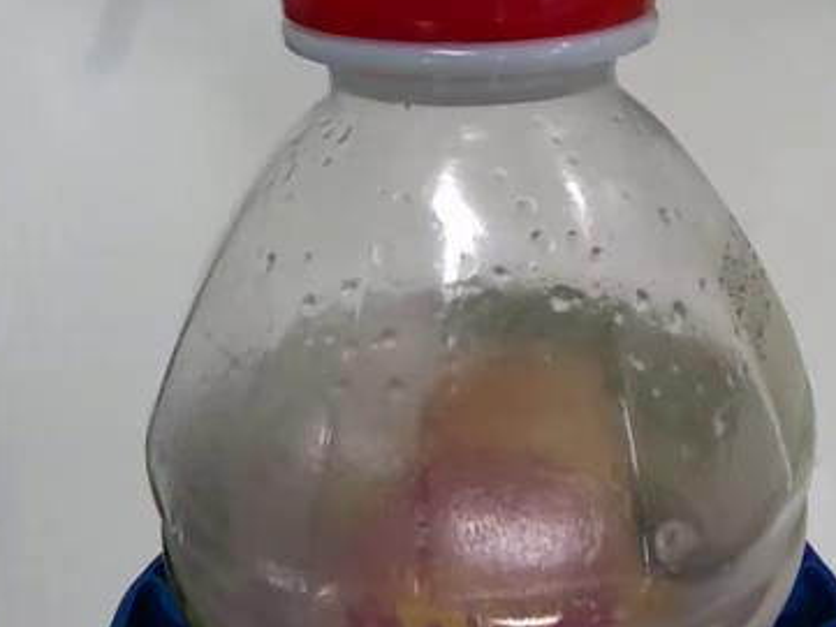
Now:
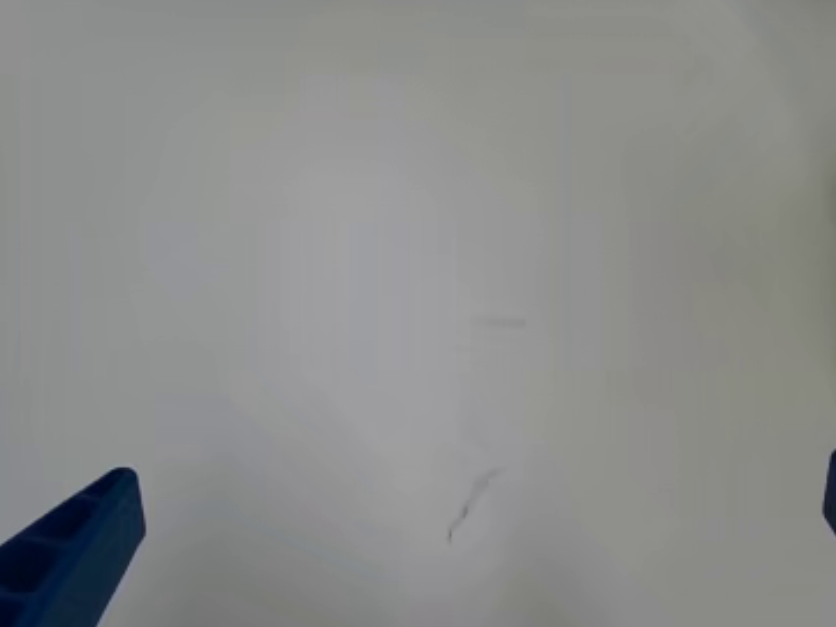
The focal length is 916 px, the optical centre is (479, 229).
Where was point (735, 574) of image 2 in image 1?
out of view
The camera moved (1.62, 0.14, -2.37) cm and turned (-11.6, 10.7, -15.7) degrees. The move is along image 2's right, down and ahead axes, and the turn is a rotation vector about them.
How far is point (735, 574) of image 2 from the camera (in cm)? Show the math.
In image 1: out of view, so can't triangulate
Estimated depth: about 32.8 cm
